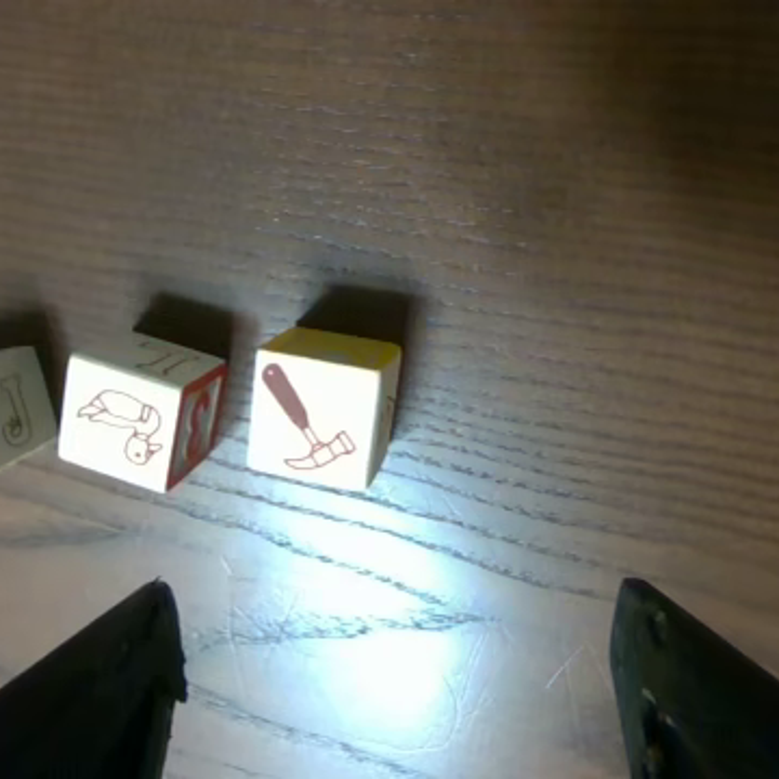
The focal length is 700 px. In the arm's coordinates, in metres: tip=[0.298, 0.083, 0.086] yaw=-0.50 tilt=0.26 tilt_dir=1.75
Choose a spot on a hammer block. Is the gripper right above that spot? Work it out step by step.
Hammer block: at (327, 412)
Spot straight below the gripper: (447, 435)
Gap right in the picture ≈ -0.026 m
Gap up in the picture ≈ 0.013 m
Picture right, in the arm's axes = (cos(yaw), sin(yaw)) = (cos(-0.50), sin(-0.50)) = (0.878, -0.479)
Picture up, in the arm's axes = (-sin(yaw), cos(yaw)) = (0.479, 0.878)
Move = gap right * picture right + gap up * picture up = -0.026 * (0.878, -0.479) + 0.013 * (0.479, 0.878) = (-0.017, 0.024) m
Goal = tip + move = (0.298, 0.083) + (-0.017, 0.024) = (0.281, 0.107) m
Distance to move = sqrt((-0.017)^2 + 0.024^2) = 0.029 m
Lined up (within 0.02 m)? 0.029 >= 0.02, so no
